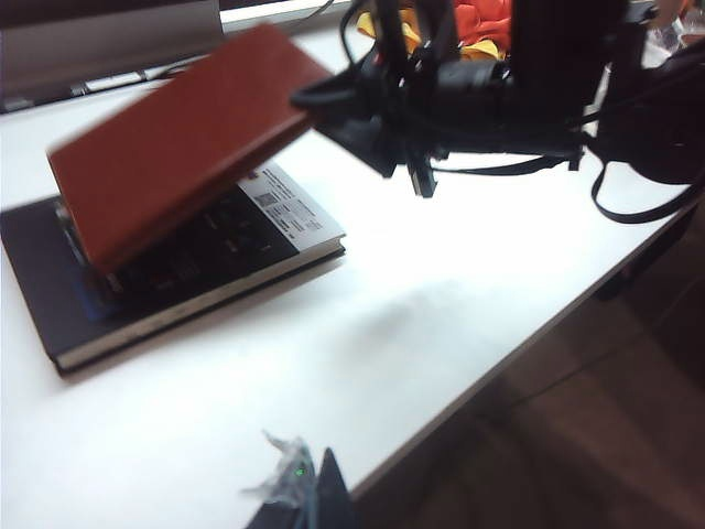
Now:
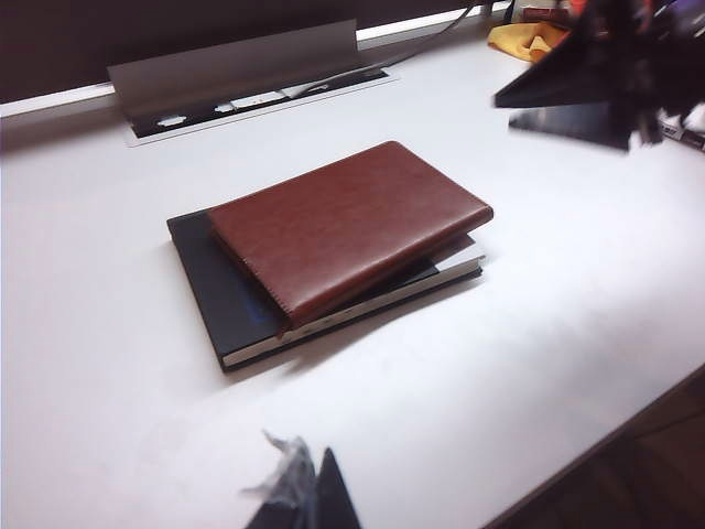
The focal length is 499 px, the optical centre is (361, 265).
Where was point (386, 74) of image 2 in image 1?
hidden
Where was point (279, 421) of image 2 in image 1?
[122, 421]
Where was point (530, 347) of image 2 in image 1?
[387, 321]
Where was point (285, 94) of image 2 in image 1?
[143, 76]
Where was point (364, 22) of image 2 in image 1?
[226, 3]
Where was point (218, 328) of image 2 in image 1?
[50, 328]
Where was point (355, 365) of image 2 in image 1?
[209, 354]
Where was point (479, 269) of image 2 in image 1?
[342, 248]
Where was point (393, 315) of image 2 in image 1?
[253, 301]
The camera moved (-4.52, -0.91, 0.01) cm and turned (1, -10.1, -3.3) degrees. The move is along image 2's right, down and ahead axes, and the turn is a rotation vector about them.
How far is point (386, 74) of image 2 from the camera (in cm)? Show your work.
In image 1: hidden, so can't triangulate
Depth by eye ≈ 76.5 cm
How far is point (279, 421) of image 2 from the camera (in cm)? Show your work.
In image 1: (122, 421)
Lens distortion: small
Corrected for the turn = (122, 421) rotated by (-1, 10.1, 3.3) degrees = (214, 409)
Shift in x = 214 - 279 = -65 px
Pixels from centre = 214 - 361 = -147 px
Depth = (focal length · move right - pixels from centre · move ahead) / shift = (499 · (-4.52) - (-147) · 0.01) / (-65) = (-2255.48 - (-1.47)) / (-65) = -2254.01 / (-65) = 34.7 cm
